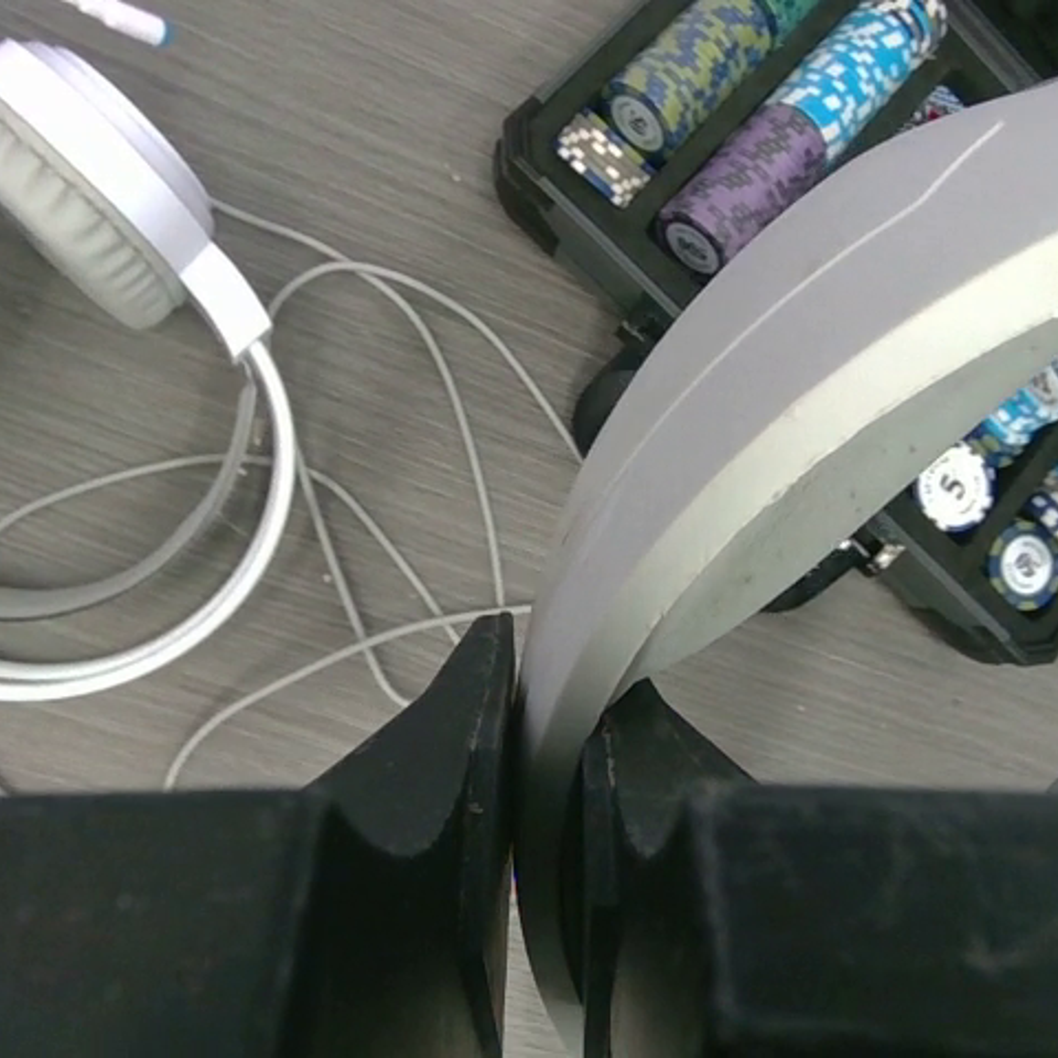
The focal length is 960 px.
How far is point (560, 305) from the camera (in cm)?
43.4
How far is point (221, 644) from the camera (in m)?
0.387
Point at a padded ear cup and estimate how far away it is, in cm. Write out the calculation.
Location: (87, 241)
Edge pixels: (20, 223), (72, 169)
Apparent span = √((72 − 20)² + (223 − 169)²) = 75 px
Physical span ≈ 2.3 cm
Distance = focal length × physical span / apparent span = 960 × 2.3 / 75 = 29.4 cm
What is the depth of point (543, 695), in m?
0.103
